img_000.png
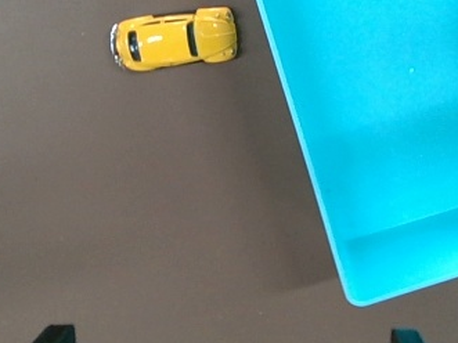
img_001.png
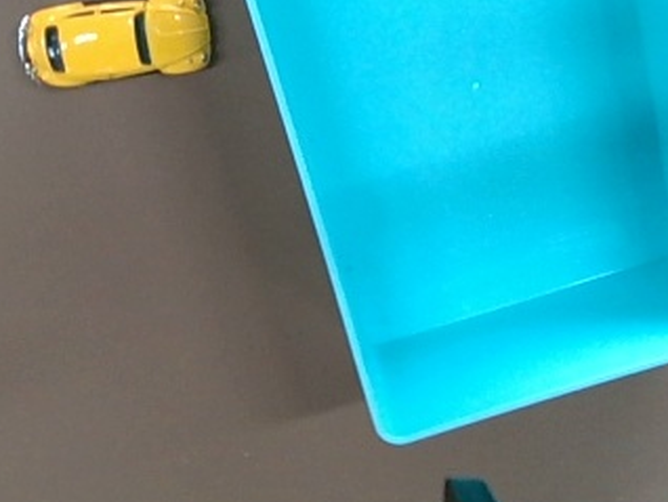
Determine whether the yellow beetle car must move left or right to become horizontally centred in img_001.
right
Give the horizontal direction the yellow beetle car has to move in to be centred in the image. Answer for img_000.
right
